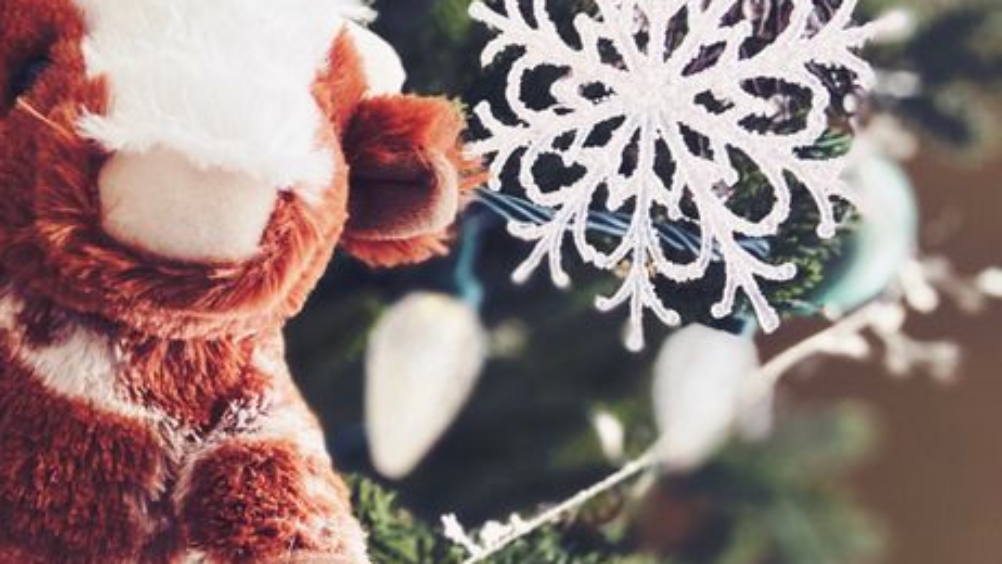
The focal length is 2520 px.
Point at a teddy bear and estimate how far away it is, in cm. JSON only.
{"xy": [81, 372], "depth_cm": 48.1}
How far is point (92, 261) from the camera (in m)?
0.462
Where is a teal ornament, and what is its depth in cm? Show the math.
Pixel: (872, 235)
Edge pixels: (844, 315), (894, 161)
Span in the image = √((894 − 844)² + (315 − 161)²) = 162 px
Real span ≈ 4.1 cm
Depth = focal length × real span ÷ span in the image = 2520 × 4.1 ÷ 162 = 63.8 cm
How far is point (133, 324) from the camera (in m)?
0.472
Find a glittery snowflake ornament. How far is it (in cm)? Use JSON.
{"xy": [675, 83], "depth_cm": 48.4}
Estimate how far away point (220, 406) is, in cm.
48.8
